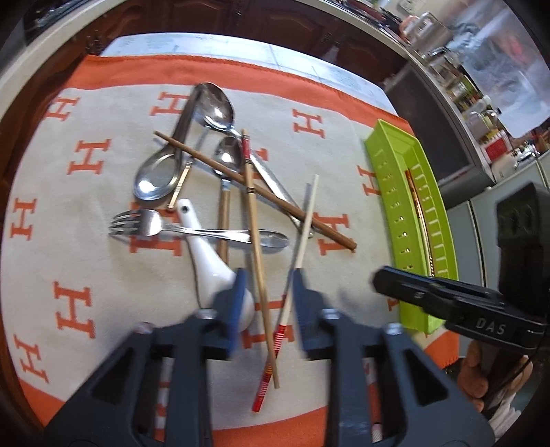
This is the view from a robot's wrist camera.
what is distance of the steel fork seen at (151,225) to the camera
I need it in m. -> 0.138
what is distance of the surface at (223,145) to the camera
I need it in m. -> 0.191
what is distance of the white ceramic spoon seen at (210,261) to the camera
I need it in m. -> 0.147
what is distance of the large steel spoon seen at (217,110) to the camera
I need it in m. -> 0.197
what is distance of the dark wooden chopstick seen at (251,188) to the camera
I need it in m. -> 0.178
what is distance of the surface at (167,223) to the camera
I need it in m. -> 0.158
